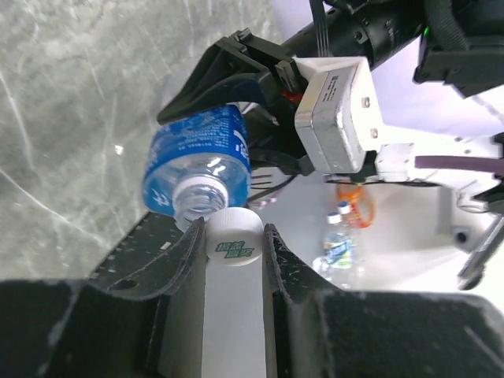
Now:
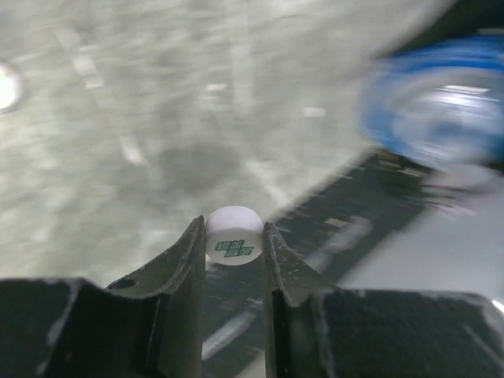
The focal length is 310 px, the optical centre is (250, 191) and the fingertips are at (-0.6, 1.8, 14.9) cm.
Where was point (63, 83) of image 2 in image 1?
out of view
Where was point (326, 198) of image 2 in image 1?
[147, 227]
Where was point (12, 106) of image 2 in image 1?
out of view
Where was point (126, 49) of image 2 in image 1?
out of view
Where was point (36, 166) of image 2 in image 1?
out of view
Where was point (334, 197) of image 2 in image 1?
[157, 224]
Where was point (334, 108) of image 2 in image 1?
[133, 144]
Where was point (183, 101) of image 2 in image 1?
out of view
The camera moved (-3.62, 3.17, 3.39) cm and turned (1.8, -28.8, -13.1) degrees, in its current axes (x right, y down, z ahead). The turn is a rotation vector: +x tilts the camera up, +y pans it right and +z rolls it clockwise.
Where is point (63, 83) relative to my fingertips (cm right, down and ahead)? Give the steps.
Same point in image 1: out of view, so can't triangulate
Estimated depth ≈ 20.8 cm
Right of the camera ≈ -12.8 cm
Down from the camera ≈ -7.3 cm
Offset = (right, down, depth) − fingertips = (-12.8, -7.3, 20.8) − (-0.6, 1.8, 14.9) = (-12.2, -9.1, 5.9) cm
If I closed now, would that point be between the fingertips? no
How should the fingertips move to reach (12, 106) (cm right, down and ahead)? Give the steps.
Same point in image 1: out of view, so can't triangulate
Estimated depth ≈ 19.7 cm
Right of the camera ≈ -15.4 cm
Down from the camera ≈ -5.4 cm
Offset = (right, down, depth) − fingertips = (-15.4, -5.4, 19.7) − (-0.6, 1.8, 14.9) = (-14.8, -7.2, 4.8) cm
If I closed now, would that point be between the fingertips? no
